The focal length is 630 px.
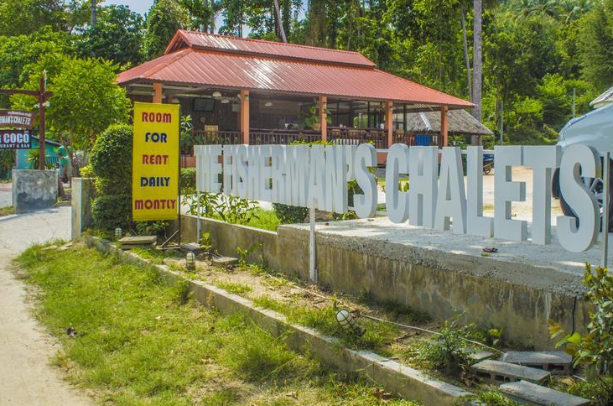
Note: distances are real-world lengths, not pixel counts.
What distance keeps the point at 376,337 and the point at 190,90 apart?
20182mm

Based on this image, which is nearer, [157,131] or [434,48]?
[157,131]

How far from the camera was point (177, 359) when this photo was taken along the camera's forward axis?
529 cm

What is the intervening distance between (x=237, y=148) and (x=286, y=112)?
67.3 ft

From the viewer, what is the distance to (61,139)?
23.4 m

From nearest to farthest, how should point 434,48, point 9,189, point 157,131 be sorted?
point 157,131, point 9,189, point 434,48

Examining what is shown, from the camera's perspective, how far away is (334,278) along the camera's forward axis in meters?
6.42

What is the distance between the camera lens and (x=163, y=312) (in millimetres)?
6707

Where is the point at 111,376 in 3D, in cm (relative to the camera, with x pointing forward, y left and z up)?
(508, 153, -136)

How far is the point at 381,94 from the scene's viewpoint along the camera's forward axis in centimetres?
2522

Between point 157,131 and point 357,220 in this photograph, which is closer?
point 357,220

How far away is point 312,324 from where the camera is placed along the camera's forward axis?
17.3 feet

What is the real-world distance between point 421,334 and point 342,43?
36.0m

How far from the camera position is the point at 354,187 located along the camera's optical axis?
8.20m

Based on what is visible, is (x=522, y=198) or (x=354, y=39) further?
(x=354, y=39)

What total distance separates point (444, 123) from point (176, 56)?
12085 mm

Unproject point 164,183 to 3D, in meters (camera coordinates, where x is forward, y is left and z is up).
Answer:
(9.96, 2.22, 0.31)

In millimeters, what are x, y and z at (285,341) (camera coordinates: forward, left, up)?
(5274, 171, -1144)

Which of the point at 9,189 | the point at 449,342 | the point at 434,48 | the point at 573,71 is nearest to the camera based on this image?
the point at 449,342

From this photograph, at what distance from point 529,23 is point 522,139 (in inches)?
369

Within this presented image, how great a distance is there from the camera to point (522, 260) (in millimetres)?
4528

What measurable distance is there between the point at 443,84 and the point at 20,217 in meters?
26.8

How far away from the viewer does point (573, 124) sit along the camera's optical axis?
650 cm
